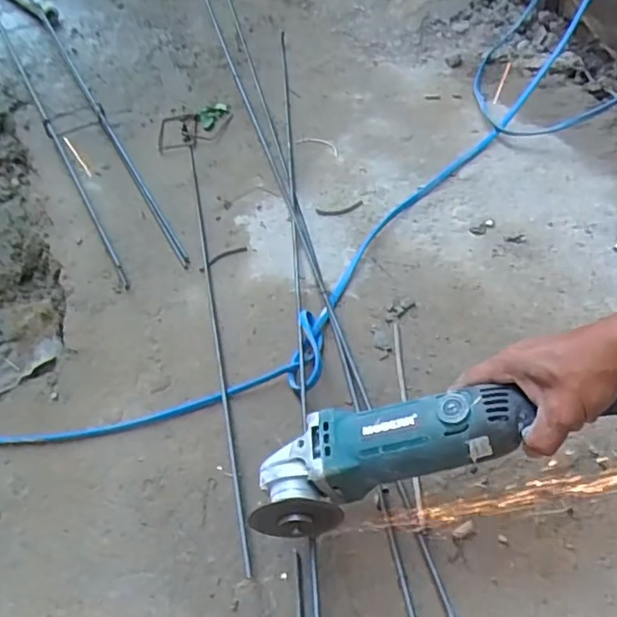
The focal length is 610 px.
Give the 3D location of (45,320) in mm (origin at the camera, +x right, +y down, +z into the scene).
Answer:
(-355, 16, 820)

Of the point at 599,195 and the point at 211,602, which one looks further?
the point at 599,195

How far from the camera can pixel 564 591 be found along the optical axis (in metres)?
0.525

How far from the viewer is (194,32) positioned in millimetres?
1228

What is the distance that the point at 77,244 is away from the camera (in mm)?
856

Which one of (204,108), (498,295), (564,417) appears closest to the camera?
(564,417)

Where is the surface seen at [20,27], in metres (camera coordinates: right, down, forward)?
(-0.603, -0.587, 1.264)

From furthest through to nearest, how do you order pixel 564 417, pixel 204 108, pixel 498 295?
pixel 204 108 > pixel 498 295 > pixel 564 417

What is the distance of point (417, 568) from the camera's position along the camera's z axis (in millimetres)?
544

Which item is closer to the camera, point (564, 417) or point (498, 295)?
point (564, 417)

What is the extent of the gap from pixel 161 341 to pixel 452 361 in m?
0.346

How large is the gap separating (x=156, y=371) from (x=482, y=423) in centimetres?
39.3

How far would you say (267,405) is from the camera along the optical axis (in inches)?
26.22

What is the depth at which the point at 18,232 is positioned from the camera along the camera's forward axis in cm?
95.8

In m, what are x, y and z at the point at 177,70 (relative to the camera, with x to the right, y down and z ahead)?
(-0.246, -0.447, 1.136)

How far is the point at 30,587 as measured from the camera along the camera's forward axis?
0.564 m

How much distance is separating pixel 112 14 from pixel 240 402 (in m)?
1.045

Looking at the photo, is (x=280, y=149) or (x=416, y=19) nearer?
(x=280, y=149)

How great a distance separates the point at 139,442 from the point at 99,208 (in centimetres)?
40.3

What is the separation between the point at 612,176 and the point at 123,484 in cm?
75.7

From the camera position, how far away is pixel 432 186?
863 millimetres

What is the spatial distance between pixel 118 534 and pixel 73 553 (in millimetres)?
44

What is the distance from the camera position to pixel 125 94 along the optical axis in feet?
3.614
